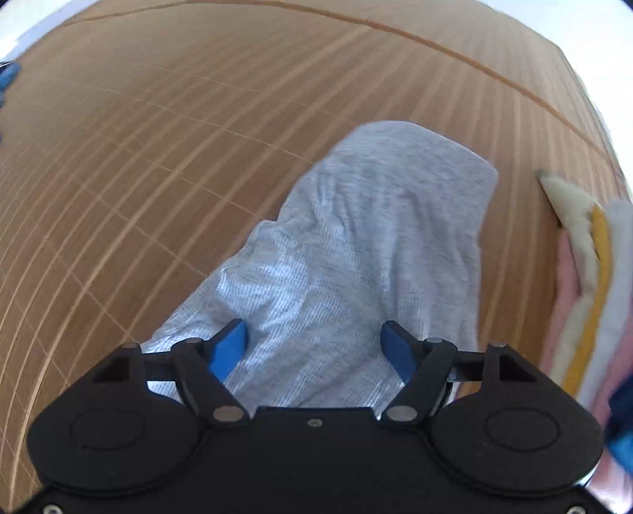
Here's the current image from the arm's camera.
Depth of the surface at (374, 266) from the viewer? approximately 6.0 inches
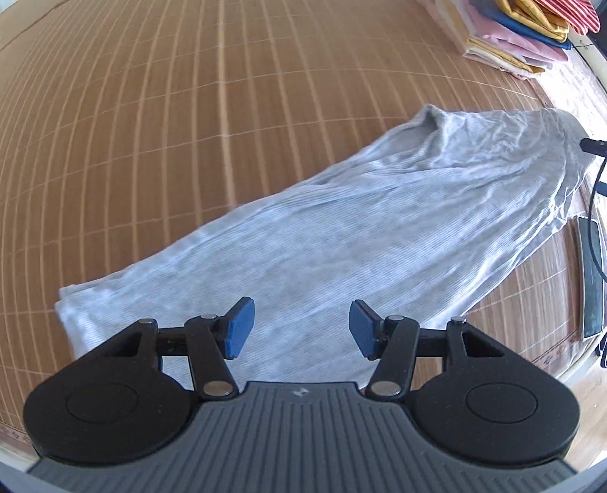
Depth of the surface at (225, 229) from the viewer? approximately 8.0 inches
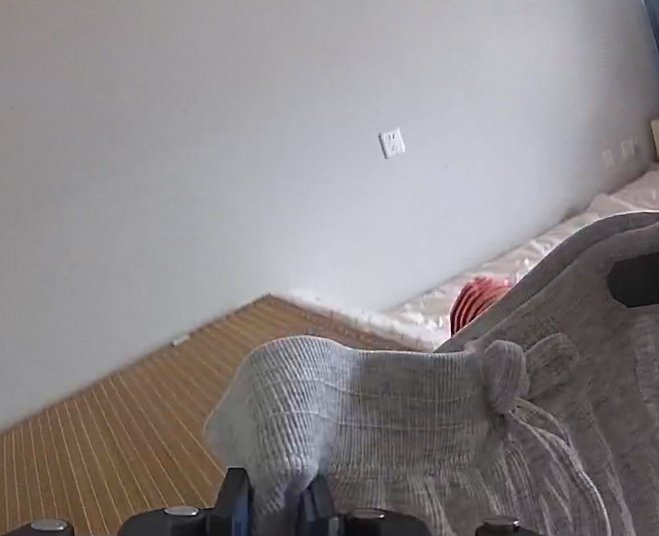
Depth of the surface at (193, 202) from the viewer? approximately 72.6 inches
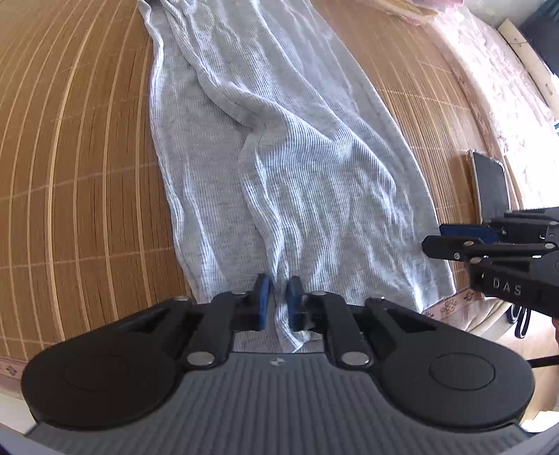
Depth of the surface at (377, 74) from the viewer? approximately 9.2 inches
